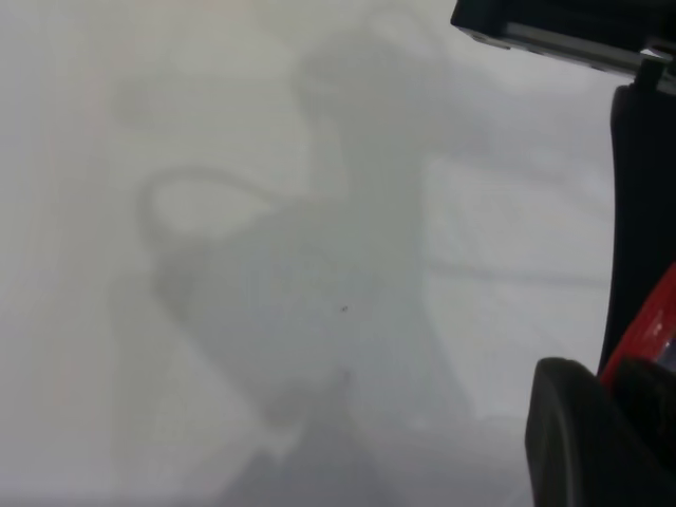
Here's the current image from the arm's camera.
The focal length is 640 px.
the spot at pixel column 377, row 156-the spot at pixel column 295, row 327 closer to camera ... The spot at pixel column 295, row 327.
sensor-to-spot at pixel column 332, row 434 distance ... 246 mm.
the spot at pixel column 368, row 296 depth value ... 277 mm.
the spot at pixel column 232, row 162 observed depth ... 278 mm.
depth of the spot at pixel column 76, row 82 ... 271 mm.
the spot at pixel column 562, row 247 depth estimate ... 328 mm.
